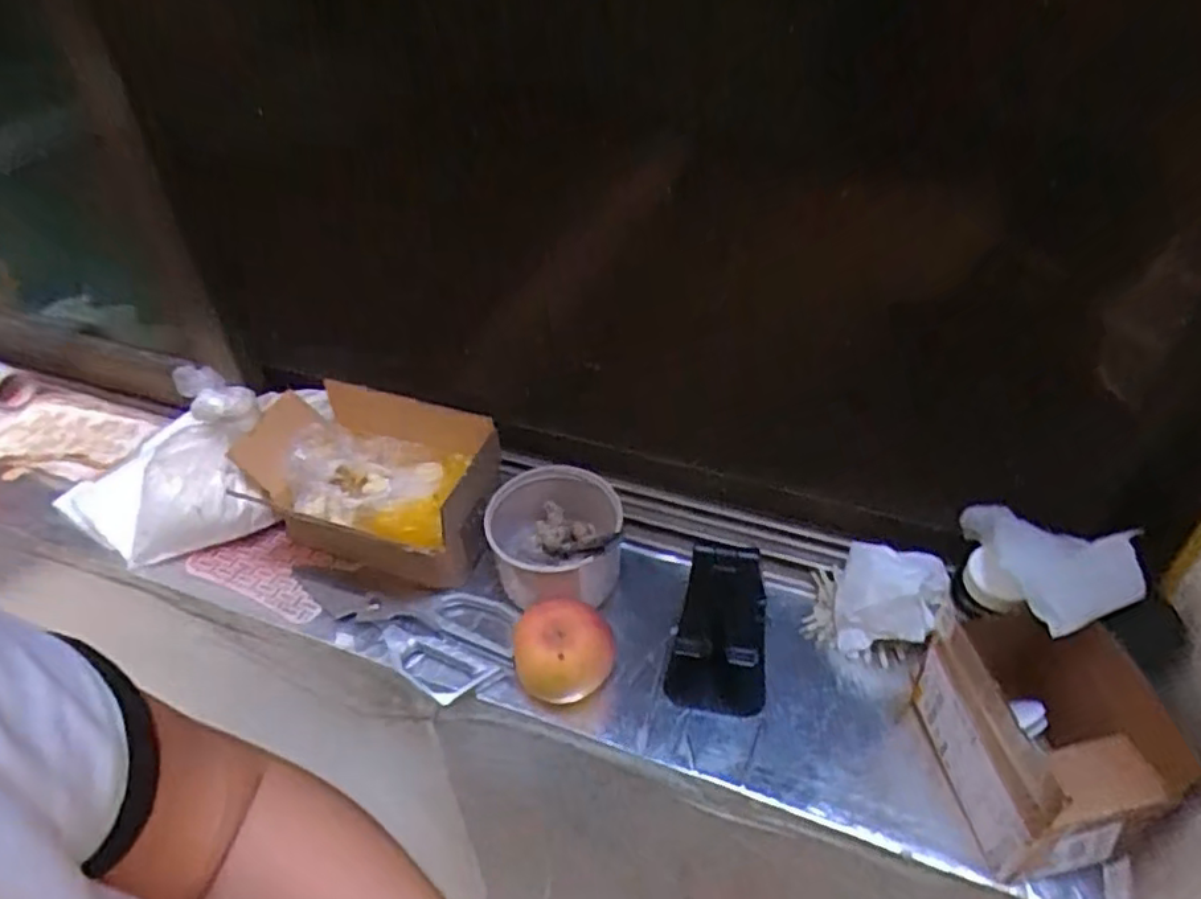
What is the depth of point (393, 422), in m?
0.624
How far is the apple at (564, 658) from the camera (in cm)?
58.0
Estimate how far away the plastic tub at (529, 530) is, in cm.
64.1
